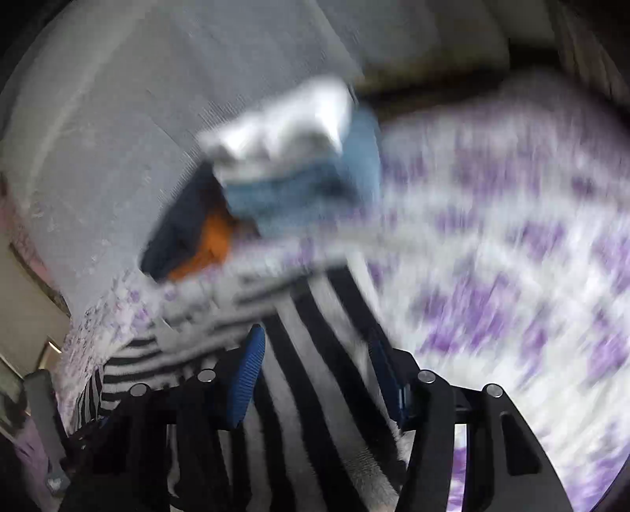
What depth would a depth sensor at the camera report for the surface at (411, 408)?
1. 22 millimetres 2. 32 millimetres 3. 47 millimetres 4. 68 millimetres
4

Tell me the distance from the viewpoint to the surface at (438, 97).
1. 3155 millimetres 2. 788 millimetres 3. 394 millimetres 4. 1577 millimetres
3

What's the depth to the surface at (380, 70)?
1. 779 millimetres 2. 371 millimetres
2

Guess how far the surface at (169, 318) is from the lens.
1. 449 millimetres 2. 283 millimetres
2

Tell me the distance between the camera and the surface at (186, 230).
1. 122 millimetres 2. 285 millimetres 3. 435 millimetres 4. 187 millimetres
2

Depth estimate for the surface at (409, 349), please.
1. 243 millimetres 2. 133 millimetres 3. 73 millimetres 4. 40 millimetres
2

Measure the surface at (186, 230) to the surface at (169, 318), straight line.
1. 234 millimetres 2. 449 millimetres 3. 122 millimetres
3

